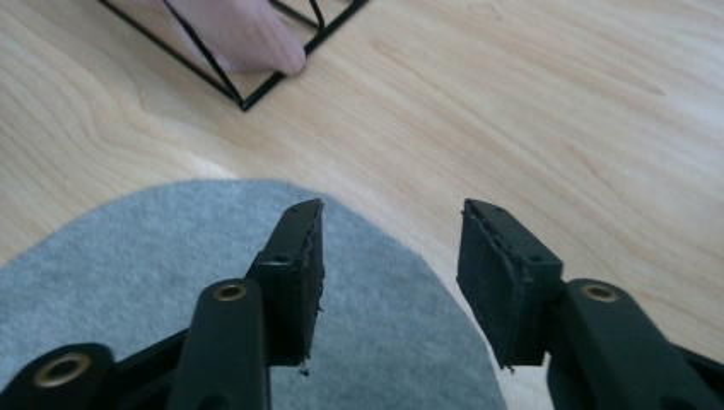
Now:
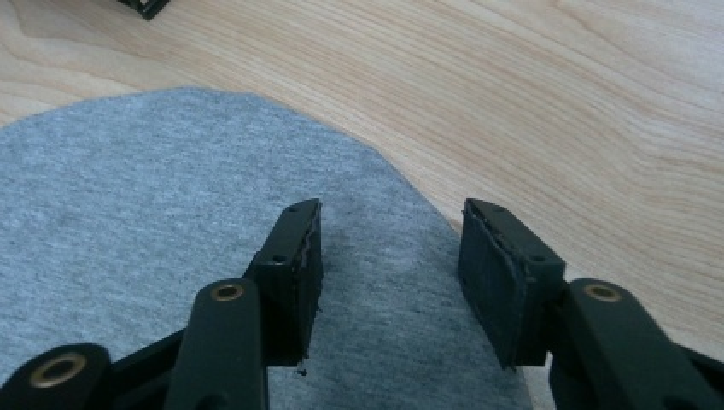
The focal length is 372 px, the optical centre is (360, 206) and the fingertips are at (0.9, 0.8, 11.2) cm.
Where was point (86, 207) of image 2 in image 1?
[190, 272]
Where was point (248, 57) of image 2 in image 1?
[325, 158]
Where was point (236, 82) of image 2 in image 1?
[314, 180]
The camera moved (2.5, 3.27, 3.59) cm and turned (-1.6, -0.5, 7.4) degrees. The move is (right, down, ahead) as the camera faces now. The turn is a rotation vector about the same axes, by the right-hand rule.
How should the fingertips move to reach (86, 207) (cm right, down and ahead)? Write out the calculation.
Match in image 1: (190, 272)
Lens distortion: small
Corrected for the turn = (190, 272) rotated by (1.6, 0.5, -7.4) degrees = (204, 282)
Parallax in x = 204 - 86 = 118 px
Pixels from centre = 204 - 360 = -156 px
Depth = (focal length * move right - pixels from centre * move ahead) / parallax = (372 * 2.5 - (-156) * 3.59) / 118 = (930 - (-560.04)) / 118 = 1490.04 / 118 = 12.6 cm
Right of the camera = (x - centre x) * depth / focal length = (86 - 360) * 12.6 / 372 = -9.3 cm
Down from the camera = (y - centre y) * depth / focal length = (207 - 206) * 12.6 / 372 = 0.0 cm
From the fingertips = (right, down, depth) - fingertips = (-9.3, 0.0, 12.6) - (0.9, 0.8, 11.2) = (-10.2, -0.8, 1.4) cm
Between the fingers? no
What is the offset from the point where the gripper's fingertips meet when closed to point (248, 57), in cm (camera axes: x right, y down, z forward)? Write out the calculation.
Match in image 1: (325, 158)
Lens distortion: small
Corrected for the turn = (325, 158) rotated by (1.6, 0.5, -7.4) degrees = (322, 152)
Parallax in y = 152 - 57 = 95 px
Pixels from centre = 152 - 206 = -54 px
Depth = (focal length * move down - pixels from centre * move ahead) / parallax = (372 * 3.27 - (-54) * 3.59) / 95 = (1216.44 - (-193.86)) / 95 = 1410.3 / 95 = 14.8 cm
Right of the camera = (x - centre x) * depth / focal length = (248 - 360) * 14.8 / 372 = -4.5 cm
Down from the camera = (y - centre y) * depth / focal length = (57 - 206) * 14.8 / 372 = -5.9 cm
From the fingertips = (right, down, depth) - fingertips = (-4.5, -5.9, 14.8) - (0.9, 0.8, 11.2) = (-5.4, -6.7, 3.6) cm
Between the fingers? no
